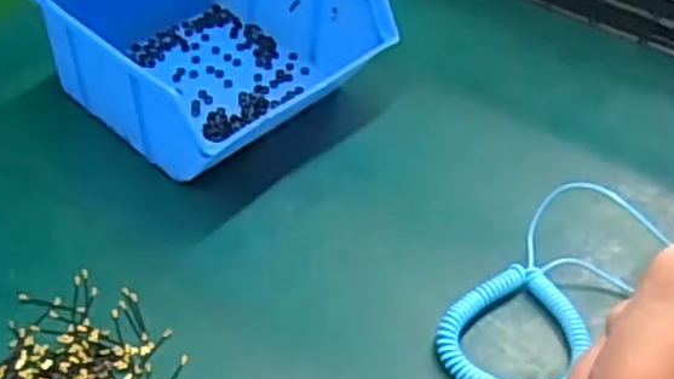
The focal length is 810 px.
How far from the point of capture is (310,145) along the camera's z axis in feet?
1.271

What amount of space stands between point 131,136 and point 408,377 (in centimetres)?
17.0

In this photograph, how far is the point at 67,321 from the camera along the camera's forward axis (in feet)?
1.032

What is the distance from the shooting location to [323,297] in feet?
1.101

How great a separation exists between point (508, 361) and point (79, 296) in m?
0.171

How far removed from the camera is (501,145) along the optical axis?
16.05 inches

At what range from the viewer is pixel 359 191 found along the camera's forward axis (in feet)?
1.242

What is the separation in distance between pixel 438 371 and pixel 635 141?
6.87 inches

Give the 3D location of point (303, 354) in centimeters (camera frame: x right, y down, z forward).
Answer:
(-1.3, 6.4, 31.4)

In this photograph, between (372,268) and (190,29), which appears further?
(190,29)

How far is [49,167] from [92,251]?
6.0cm

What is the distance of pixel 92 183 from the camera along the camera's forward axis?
0.369 m

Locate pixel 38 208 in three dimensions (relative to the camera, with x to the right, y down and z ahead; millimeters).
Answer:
(-134, 9, 357)

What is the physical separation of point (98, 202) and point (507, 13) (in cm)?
26.3

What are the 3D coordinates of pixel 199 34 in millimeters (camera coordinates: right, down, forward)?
(-75, -84, 440)

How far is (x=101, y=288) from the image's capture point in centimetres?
32.5

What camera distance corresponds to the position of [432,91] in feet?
1.378

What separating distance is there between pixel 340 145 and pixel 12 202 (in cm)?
15.4

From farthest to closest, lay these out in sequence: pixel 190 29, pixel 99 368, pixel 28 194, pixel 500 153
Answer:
pixel 190 29, pixel 500 153, pixel 28 194, pixel 99 368

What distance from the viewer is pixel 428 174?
0.391 metres

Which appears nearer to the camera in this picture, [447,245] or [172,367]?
[172,367]

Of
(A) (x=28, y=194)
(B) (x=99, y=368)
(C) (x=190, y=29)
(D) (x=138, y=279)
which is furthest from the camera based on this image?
(C) (x=190, y=29)

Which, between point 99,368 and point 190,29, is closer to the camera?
point 99,368
